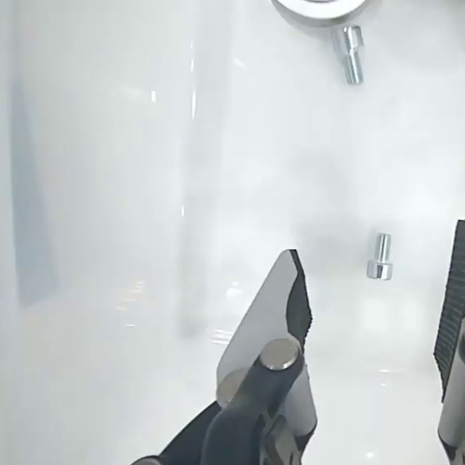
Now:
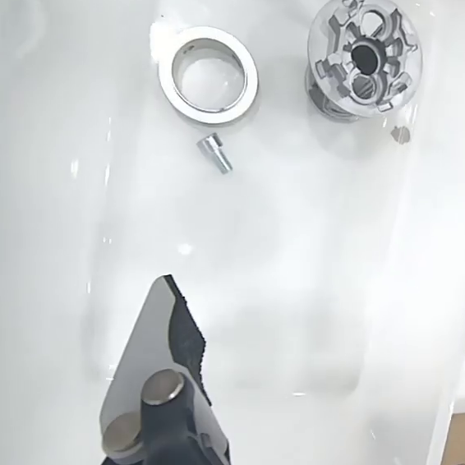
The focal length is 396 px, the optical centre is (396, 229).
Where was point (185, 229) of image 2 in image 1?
[293, 163]
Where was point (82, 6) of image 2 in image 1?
out of view
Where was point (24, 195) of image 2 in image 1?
[110, 120]
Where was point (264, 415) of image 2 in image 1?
[382, 383]
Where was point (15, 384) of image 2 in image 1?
[121, 330]
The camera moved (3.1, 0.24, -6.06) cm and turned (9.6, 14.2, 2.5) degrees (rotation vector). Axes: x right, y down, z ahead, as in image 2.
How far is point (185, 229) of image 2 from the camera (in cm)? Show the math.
Same point in image 1: (293, 163)
Lens distortion: small
With the camera's turn undone = (293, 163) rotated by (-9.6, -14.2, -2.5) degrees = (179, 234)
Parallax in x = 179 - 185 = -6 px, too small to triangulate
Depth ≈ 22.7 cm
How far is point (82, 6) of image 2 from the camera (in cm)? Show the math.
Same point in image 1: out of view, so can't triangulate
Depth ≈ 19.3 cm
